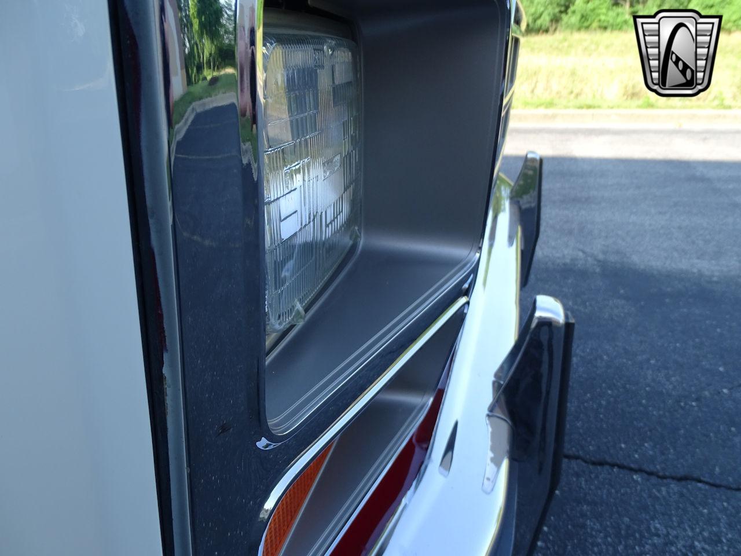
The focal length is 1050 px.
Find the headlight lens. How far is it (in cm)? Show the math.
Position in the image: (307, 166)
Edge pixels: (299, 322), (316, 35)
Apparent size = √((316 - 299)² + (322 - 35)²) = 288 px
Actual size ≈ 14.5 cm
Distance from the camera = focal length × actual size / apparent size = 1050 × 14.5 / 288 = 52.9 cm
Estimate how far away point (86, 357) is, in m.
0.407
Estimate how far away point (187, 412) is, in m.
0.424
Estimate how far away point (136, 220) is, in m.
0.401
